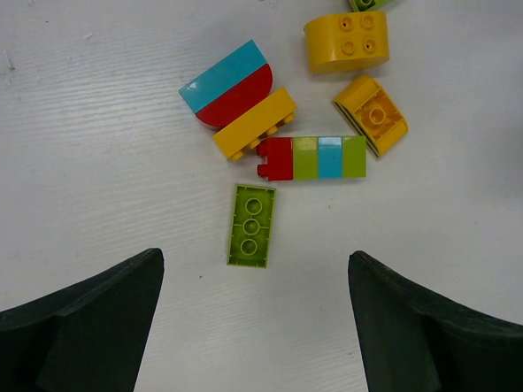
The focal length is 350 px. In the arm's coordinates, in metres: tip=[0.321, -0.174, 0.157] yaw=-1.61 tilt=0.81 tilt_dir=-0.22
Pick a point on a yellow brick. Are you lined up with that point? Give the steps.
Yellow brick: at (262, 121)
Where the gripper would land if lowered vertically: (230, 225)
Offset right in the image ≈ 0.022 m
Offset up in the image ≈ 0.076 m
Image right, in the arm's axes = (cos(yaw), sin(yaw)) = (cos(-1.61), sin(-1.61)) = (-0.039, -0.999)
Image up, in the arm's axes = (-sin(yaw), cos(yaw)) = (0.999, -0.039)
Move = offset right × image right + offset up × image up = 0.022 × (-0.039, -0.999) + 0.076 × (0.999, -0.039) = (0.075, -0.025) m
New position = tip + move = (0.321, -0.174) + (0.075, -0.025) = (0.396, -0.199) m
Distance to move = √(0.075² + (-0.025)²) = 0.079 m
Lined up (within 0.02 m)? 0.079 ≥ 0.02, so no
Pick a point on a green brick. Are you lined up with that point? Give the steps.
Green brick: at (254, 203)
Where the gripper would land if lowered vertically: (230, 225)
Offset right in the image ≈ 0.020 m
Offset up in the image ≈ 0.017 m
Image right, in the arm's axes = (cos(yaw), sin(yaw)) = (cos(-1.61), sin(-1.61)) = (-0.039, -0.999)
Image up, in the arm's axes = (-sin(yaw), cos(yaw)) = (0.999, -0.039)
Move = offset right × image right + offset up × image up = 0.020 × (-0.039, -0.999) + 0.017 × (0.999, -0.039) = (0.016, -0.021) m
New position = tip + move = (0.321, -0.174) + (0.016, -0.021) = (0.337, -0.195) m
Distance to move = √(0.016² + (-0.021)²) = 0.026 m
Lined up (within 0.02 m)? 0.026 ≥ 0.02, so no
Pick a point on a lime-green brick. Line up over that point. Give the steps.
Lime-green brick: at (305, 146)
Where the gripper would land if lowered vertically: (230, 225)
Offset right in the image ≈ 0.055 m
Offset up in the image ≈ 0.059 m
Image right, in the arm's axes = (cos(yaw), sin(yaw)) = (cos(-1.61), sin(-1.61)) = (-0.039, -0.999)
Image up, in the arm's axes = (-sin(yaw), cos(yaw)) = (0.999, -0.039)
Move = offset right × image right + offset up × image up = 0.055 × (-0.039, -0.999) + 0.059 × (0.999, -0.039) = (0.057, -0.057) m
New position = tip + move = (0.321, -0.174) + (0.057, -0.057) = (0.378, -0.231) m
Distance to move = √(0.057² + (-0.057)²) = 0.081 m
Lined up to begin with (within 0.02 m)? 0.081 ≥ 0.02, so no
